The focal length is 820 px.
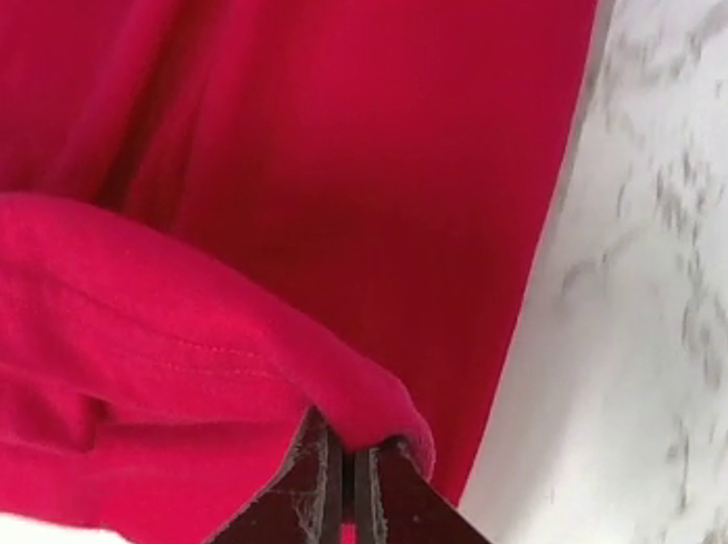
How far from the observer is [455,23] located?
0.20 m

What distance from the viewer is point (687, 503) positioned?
196mm

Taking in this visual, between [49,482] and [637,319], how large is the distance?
0.16m

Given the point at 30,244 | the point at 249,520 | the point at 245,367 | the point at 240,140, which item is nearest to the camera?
the point at 249,520

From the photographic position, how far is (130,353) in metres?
0.17

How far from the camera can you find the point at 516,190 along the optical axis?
0.20 metres

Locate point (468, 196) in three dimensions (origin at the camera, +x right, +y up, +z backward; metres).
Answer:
(0.026, 0.018, -0.205)

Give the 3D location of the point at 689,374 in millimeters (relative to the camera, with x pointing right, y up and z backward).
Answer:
(78, -25, -194)

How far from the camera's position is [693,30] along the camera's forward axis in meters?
0.19

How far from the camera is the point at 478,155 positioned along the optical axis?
0.20 metres

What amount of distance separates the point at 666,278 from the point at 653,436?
39 millimetres

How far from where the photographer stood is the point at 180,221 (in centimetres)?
22.8

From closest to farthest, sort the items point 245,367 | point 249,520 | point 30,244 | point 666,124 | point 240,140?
point 249,520, point 245,367, point 30,244, point 666,124, point 240,140

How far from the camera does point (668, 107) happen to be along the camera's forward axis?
0.19m

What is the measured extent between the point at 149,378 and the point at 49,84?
124 mm

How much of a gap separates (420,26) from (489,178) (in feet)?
0.14

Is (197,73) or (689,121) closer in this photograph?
(689,121)

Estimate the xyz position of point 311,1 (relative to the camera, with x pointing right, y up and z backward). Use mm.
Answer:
(-14, 70, -216)

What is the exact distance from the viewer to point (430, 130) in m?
0.21

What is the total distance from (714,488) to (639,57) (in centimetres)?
10.5

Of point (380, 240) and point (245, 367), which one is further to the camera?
point (380, 240)

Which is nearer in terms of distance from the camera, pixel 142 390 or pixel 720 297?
pixel 142 390

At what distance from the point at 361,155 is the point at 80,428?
9.6 cm
